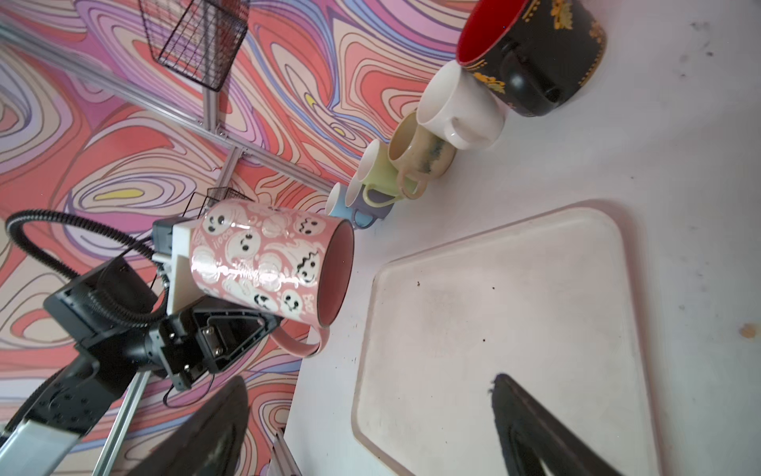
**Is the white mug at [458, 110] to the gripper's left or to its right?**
right

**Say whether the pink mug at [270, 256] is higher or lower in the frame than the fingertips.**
Higher

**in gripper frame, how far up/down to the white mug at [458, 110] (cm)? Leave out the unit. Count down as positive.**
-7.1

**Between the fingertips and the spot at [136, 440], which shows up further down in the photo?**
The spot at [136, 440]

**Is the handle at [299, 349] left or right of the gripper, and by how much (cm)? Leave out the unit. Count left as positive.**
+5.8

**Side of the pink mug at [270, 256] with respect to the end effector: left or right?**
left

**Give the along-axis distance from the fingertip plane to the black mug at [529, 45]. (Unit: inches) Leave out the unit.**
9.5

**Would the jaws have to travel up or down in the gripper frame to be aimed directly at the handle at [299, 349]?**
down

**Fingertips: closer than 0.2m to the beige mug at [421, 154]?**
No

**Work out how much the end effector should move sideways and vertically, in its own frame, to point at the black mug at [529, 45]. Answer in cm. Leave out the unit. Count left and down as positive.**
-16.2, -12.6

